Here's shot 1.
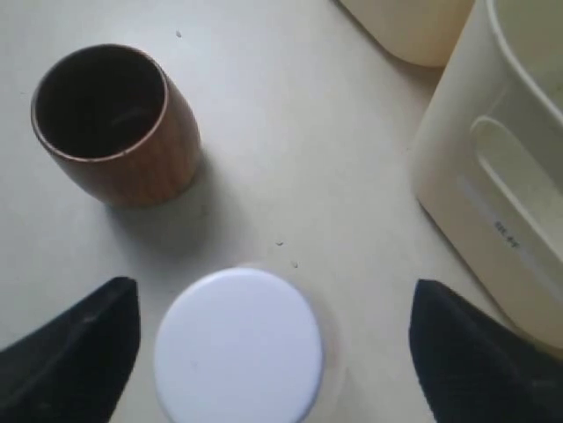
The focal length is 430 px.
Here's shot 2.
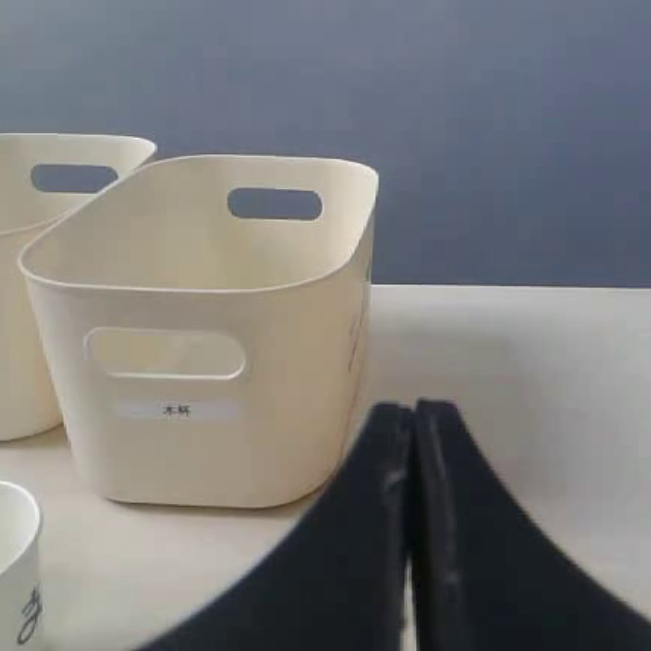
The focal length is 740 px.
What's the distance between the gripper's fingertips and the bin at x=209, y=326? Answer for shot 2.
The gap is 26.2 cm.
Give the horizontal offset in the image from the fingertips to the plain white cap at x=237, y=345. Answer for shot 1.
It comes to 0.9 cm to the left.
